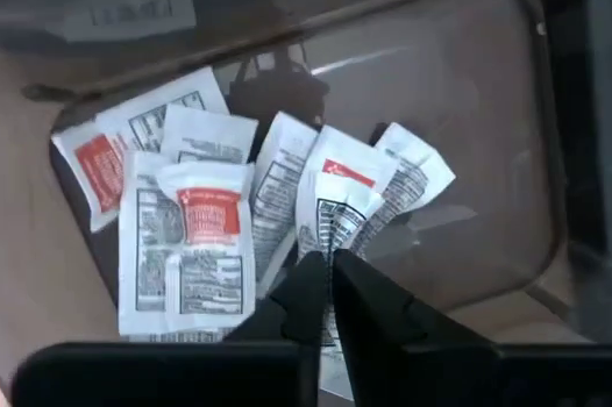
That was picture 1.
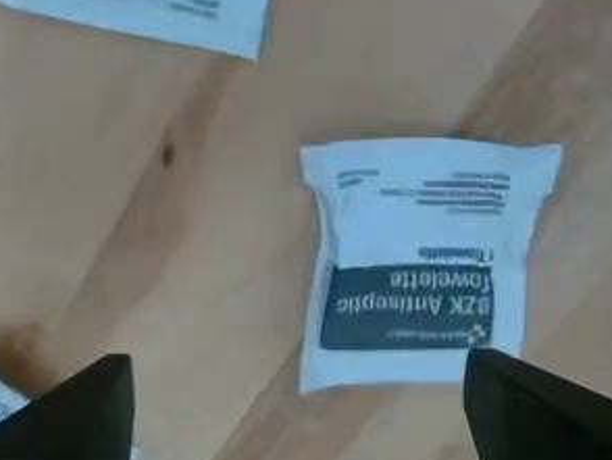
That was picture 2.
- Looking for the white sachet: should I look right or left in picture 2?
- right
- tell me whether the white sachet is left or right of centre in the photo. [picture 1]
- left
